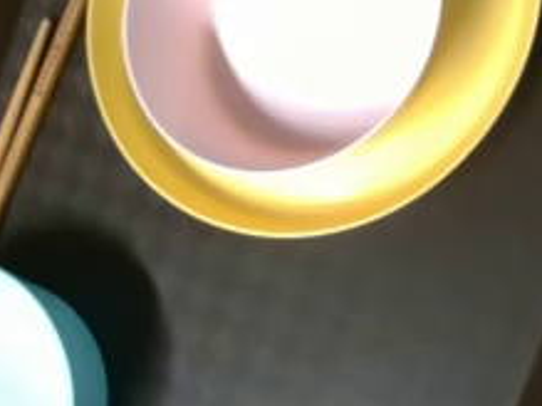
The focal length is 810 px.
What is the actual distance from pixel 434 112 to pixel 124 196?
5.49 inches

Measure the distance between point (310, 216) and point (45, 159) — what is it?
13.5 cm

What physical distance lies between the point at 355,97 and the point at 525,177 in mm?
72

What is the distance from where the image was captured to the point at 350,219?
12.19 inches

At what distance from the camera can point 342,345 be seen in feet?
1.040

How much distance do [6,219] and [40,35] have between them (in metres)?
0.086

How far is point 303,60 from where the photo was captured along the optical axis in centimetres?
33.2

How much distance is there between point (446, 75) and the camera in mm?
311

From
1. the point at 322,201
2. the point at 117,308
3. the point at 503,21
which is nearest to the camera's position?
the point at 503,21

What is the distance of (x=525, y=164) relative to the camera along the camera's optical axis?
0.302m

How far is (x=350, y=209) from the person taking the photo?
1.032 ft

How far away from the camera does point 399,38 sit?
311 mm

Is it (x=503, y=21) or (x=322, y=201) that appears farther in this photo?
(x=322, y=201)

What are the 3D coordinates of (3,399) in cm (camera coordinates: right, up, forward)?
(-12.5, -9.2, 36.8)

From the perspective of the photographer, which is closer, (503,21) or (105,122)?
(503,21)

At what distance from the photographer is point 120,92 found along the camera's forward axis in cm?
35.0

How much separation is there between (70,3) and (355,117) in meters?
0.149

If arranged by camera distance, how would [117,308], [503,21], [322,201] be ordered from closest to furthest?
1. [503,21]
2. [322,201]
3. [117,308]

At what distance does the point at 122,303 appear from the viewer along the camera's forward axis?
0.353 meters

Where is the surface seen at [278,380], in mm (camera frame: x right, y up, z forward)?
(3, -73, 325)

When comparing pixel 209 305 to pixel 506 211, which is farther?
pixel 209 305

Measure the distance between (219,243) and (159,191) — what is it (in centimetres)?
3.3

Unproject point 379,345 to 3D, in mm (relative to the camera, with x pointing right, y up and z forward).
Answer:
(43, -56, 312)
